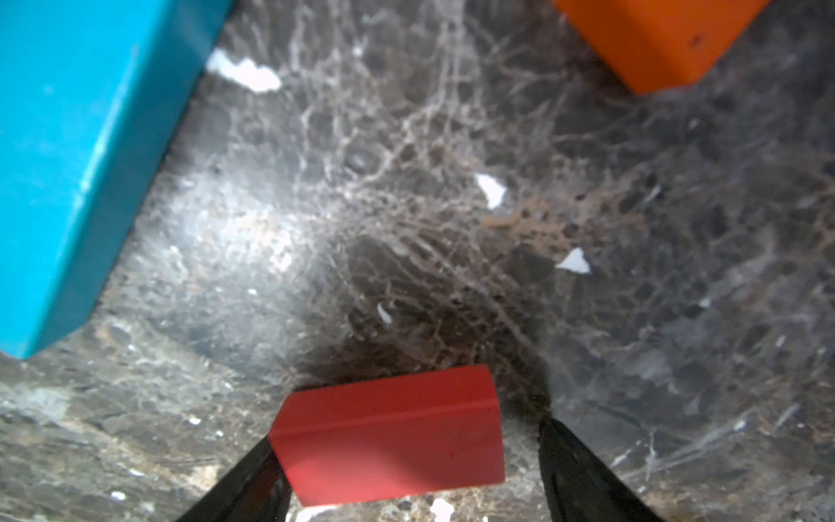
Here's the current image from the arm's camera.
Operator: which way to nudge the arm for the orange block at 659,40, left or right
Robot: right
Operator: wrist camera vertical offset from the gripper axis to the orange block at 659,40
Robot: up: 9.7 centimetres
Operator: How far away is the short red block at 404,436 from the hand's fingertips?
Robot: 2.2 centimetres
